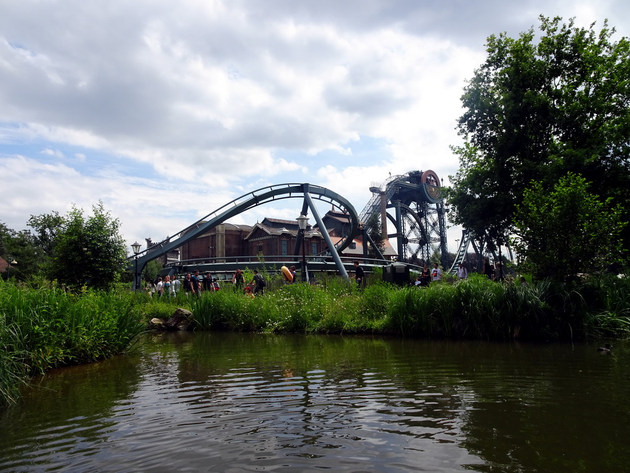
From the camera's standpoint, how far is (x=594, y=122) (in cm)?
1880

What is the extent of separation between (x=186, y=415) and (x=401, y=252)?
188 feet

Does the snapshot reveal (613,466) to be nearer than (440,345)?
Yes

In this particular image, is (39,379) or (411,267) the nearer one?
(39,379)

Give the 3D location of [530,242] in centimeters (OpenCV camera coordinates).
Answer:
(574, 17, 1197)

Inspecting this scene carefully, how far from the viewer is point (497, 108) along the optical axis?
2100 cm

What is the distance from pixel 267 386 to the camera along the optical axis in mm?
5922

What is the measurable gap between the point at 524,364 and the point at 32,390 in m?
7.21

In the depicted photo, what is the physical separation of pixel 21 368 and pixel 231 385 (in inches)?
121

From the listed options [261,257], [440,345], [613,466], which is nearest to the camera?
[613,466]

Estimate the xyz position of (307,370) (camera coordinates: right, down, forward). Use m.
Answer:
(-0.12, 2.09, 7.02)

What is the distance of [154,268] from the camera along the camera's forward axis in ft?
197

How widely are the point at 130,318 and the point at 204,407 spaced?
5.40 meters

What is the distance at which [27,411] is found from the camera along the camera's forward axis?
505 centimetres

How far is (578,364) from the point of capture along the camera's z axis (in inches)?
271

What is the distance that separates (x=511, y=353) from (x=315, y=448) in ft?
19.5

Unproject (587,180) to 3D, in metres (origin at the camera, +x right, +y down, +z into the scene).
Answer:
(10.80, -2.21, 17.84)

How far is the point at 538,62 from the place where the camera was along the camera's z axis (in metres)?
20.0

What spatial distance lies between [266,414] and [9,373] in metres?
3.31

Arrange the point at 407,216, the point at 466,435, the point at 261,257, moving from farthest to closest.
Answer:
the point at 407,216, the point at 261,257, the point at 466,435

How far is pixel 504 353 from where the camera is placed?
826 cm

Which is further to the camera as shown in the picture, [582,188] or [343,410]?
[582,188]

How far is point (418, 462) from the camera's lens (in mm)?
3207
